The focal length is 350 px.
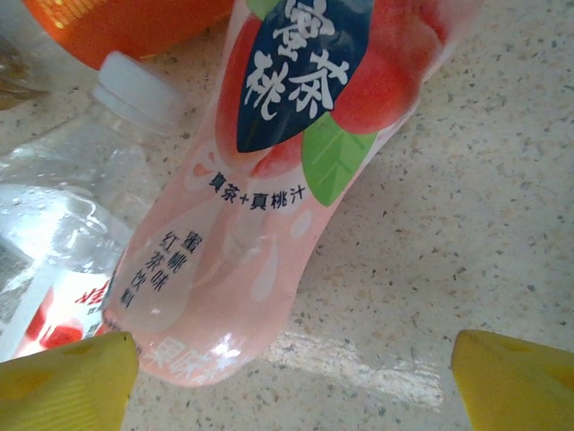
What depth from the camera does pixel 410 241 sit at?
144 millimetres

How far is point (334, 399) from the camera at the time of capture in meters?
0.15

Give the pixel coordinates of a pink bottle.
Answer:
(270, 198)

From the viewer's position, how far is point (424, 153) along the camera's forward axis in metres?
0.14

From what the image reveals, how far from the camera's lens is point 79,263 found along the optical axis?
0.428 feet

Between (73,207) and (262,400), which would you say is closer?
(73,207)

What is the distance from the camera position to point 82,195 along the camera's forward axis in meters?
0.14

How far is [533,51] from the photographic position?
130 mm

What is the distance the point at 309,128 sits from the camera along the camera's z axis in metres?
0.09

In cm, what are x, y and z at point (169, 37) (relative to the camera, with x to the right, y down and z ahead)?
(-4.6, -7.1, 13.6)

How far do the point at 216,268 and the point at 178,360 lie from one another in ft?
0.10

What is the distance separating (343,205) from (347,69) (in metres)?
0.07

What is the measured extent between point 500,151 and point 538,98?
23 mm

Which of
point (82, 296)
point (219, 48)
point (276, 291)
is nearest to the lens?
point (276, 291)

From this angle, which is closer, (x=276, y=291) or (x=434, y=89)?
(x=276, y=291)

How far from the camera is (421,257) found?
0.14 m

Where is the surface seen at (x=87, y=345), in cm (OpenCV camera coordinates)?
(-4.7, 2.9, 8.1)

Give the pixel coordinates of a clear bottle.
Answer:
(82, 180)

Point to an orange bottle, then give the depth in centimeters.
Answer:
(126, 21), 12.4 centimeters

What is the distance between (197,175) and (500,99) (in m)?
0.12
